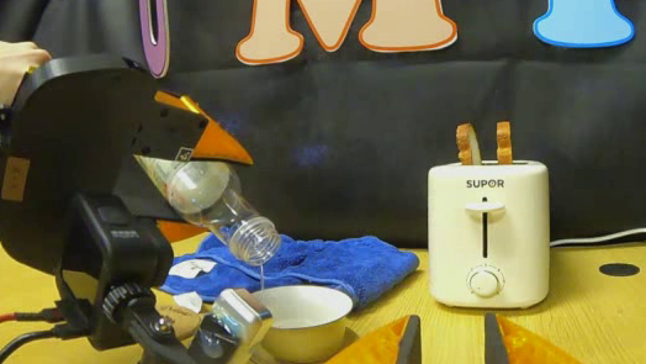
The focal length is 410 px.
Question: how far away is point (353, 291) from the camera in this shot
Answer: about 40.6 cm

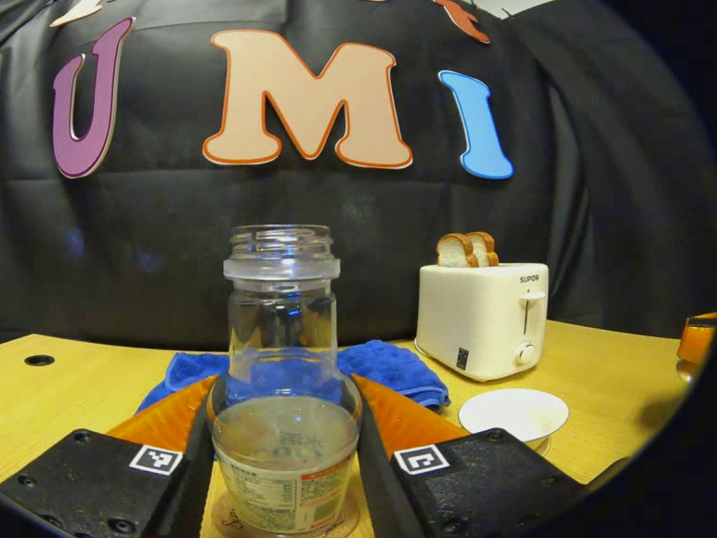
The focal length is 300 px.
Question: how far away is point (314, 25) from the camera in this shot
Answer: about 36.8 cm

